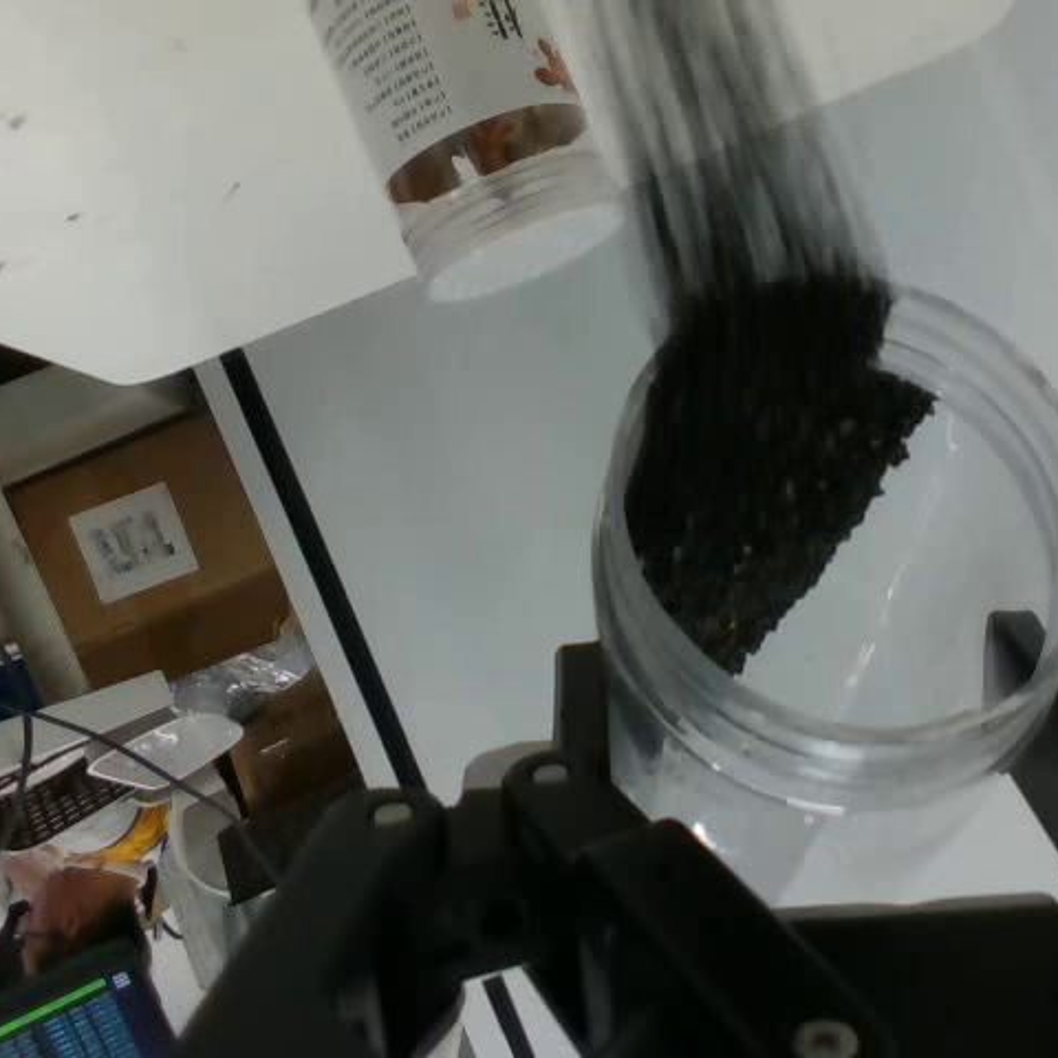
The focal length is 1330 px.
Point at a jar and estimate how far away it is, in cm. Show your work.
Location: (457, 87)
Edge pixels: (373, 159), (570, 76)
Size in the image = √((570 − 373)² + (159 − 76)²) = 214 px
True size ≈ 6.0 cm
Depth = focal length × true size / size in the image = 1330 × 6.0 / 214 = 37.3 cm
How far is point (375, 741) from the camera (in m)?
1.109
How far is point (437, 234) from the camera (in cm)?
37.0
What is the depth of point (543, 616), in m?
1.138
